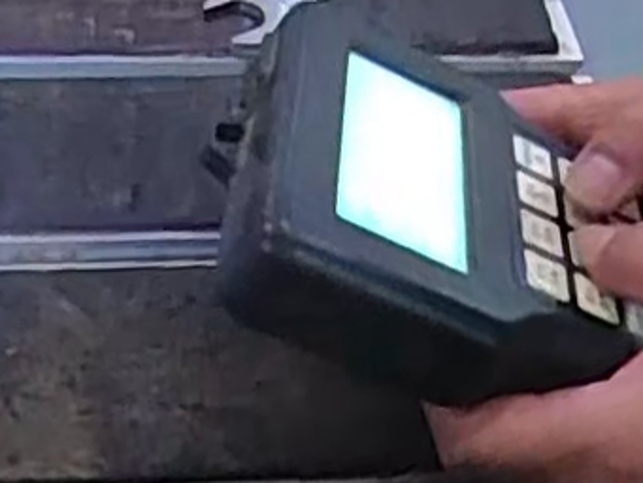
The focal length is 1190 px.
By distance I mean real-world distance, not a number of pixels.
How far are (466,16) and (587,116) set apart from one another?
0.530ft

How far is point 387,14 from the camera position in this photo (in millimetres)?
499

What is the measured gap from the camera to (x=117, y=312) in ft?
1.27

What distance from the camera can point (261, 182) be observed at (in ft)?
0.95

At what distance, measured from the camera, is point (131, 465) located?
35.2cm

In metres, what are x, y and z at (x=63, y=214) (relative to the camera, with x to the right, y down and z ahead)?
(-0.090, -0.010, 0.419)

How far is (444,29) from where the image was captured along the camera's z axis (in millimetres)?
502

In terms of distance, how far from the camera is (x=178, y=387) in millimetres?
370

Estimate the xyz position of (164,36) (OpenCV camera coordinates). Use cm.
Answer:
(-6.5, -8.5, 49.0)

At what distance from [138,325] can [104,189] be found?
61mm

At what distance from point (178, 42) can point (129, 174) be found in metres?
0.09

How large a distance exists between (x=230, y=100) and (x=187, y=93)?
0.061ft

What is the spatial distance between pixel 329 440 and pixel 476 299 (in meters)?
0.09

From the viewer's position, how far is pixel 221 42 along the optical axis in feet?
1.59

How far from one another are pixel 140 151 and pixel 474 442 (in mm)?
189

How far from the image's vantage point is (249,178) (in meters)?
0.29

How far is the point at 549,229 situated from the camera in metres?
0.33

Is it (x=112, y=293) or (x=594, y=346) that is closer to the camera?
(x=594, y=346)

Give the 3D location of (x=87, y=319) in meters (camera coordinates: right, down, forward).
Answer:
(-0.074, 0.024, 0.385)

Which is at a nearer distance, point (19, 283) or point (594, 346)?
point (594, 346)
